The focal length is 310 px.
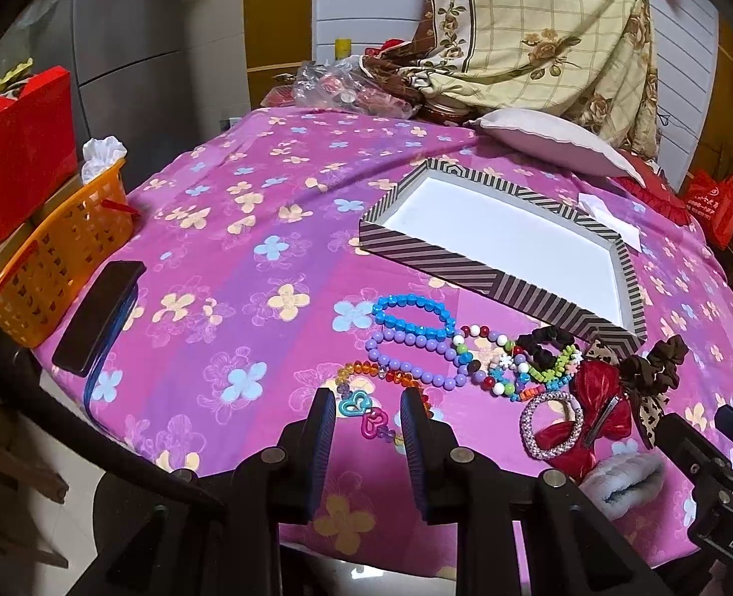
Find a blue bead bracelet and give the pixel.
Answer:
[413,317]

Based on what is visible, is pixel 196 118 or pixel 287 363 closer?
pixel 287 363

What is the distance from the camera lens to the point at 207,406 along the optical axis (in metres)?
0.206

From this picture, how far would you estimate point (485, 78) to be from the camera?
31.19 inches

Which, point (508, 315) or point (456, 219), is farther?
point (456, 219)

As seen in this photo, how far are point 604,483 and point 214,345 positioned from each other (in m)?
0.324

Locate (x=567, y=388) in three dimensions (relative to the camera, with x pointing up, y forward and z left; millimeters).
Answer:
(-77, 223, -179)

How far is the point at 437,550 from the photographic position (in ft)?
0.471

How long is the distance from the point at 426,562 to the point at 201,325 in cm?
26.8

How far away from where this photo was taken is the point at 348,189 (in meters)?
0.434

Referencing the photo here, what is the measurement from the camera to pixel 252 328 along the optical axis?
26.1 centimetres

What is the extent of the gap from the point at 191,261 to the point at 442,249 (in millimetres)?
277

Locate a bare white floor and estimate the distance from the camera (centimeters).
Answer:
(508, 231), 37.8 centimeters

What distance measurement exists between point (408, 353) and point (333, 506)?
134 mm

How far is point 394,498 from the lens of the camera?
16.9 centimetres

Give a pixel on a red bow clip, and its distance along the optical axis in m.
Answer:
[595, 406], 0.190 m

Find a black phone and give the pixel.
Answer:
(100, 317)

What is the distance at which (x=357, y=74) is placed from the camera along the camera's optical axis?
821mm

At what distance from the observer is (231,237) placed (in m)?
0.342

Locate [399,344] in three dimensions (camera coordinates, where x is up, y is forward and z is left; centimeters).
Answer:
(-3.8, 25.5, -2.7)

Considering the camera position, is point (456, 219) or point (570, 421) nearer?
point (570, 421)

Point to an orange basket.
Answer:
(51,271)
